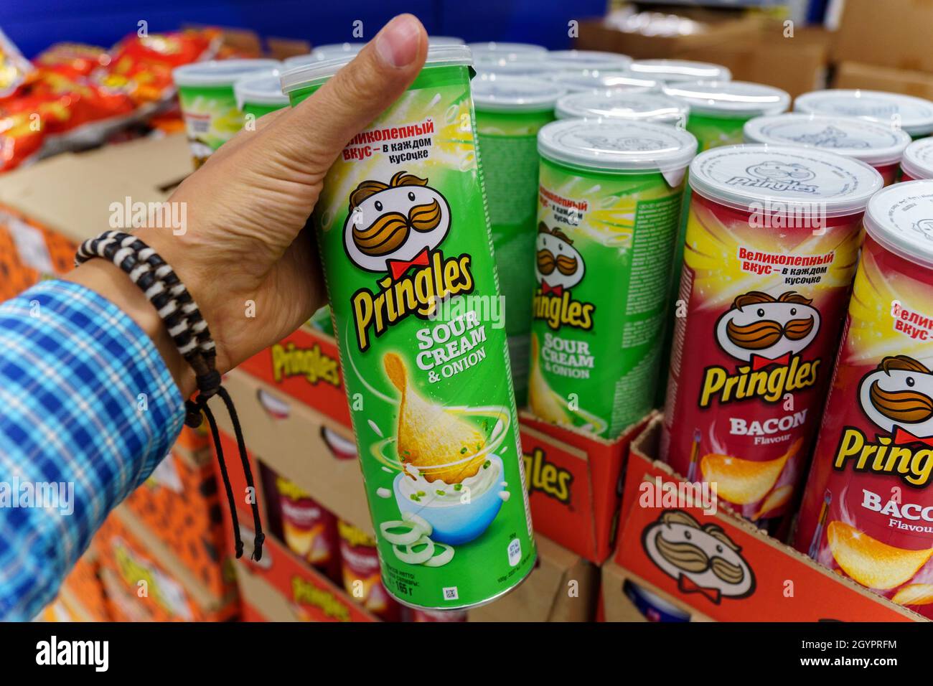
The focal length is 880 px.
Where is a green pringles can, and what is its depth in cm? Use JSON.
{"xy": [426, 340], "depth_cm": 38.2}
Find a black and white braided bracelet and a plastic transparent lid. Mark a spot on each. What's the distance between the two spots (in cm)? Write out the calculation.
Black and white braided bracelet: pixel (186, 345), depth ≈ 40.2 cm
Plastic transparent lid: pixel (339, 62), depth ≈ 36.6 cm
Gap in the image plane ≈ 14.0 cm
Depth gap = 40.2 − 36.6 = 3.6 cm
Total distance = √(gap in the image plane² + depth gap²) = √(14.0² + 3.6²) = 14.5 cm
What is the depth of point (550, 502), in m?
0.49
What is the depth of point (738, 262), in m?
0.38
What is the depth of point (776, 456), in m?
0.41
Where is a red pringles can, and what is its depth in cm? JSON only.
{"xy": [759, 316], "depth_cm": 38.0}
